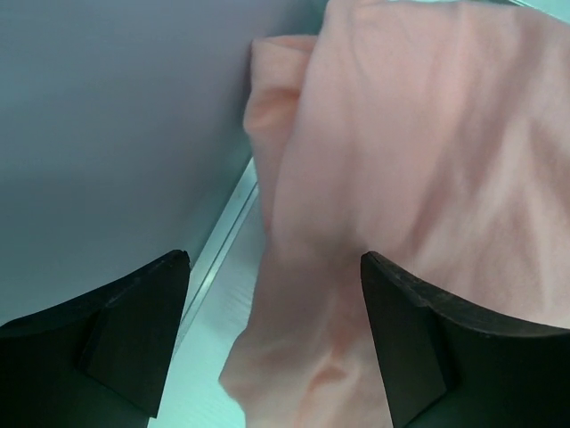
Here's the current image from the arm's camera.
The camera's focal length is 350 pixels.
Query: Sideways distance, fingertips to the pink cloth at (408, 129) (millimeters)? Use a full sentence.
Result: The left-right offset of the pink cloth with respect to the end effector is 58 mm to the right.
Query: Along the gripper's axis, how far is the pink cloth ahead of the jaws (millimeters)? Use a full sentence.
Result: Only counting the approach direction, the pink cloth is forward of the fingertip plane by 43 mm.
